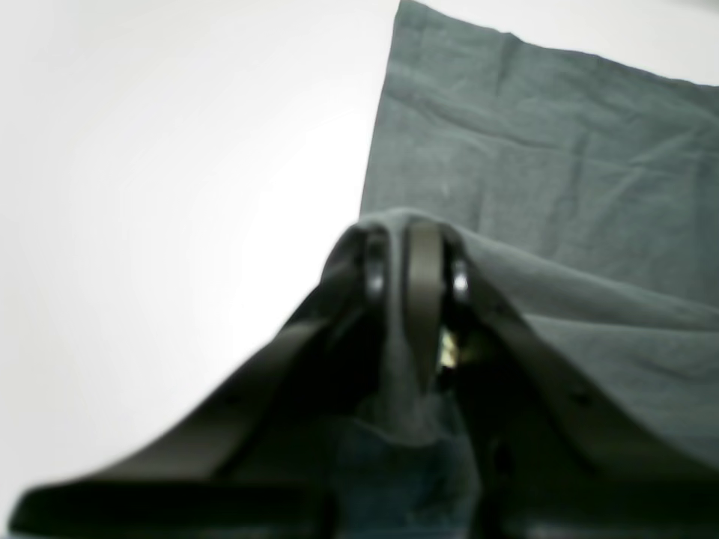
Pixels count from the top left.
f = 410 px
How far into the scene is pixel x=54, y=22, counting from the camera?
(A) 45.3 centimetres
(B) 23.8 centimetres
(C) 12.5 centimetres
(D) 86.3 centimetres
B
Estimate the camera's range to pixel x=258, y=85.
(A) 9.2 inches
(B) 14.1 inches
A
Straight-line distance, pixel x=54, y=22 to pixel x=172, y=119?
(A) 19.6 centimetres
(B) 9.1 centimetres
B
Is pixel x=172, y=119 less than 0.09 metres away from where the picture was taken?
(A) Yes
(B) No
B
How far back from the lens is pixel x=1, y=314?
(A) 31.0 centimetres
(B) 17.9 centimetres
B
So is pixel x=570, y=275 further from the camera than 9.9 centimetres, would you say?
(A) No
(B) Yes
B
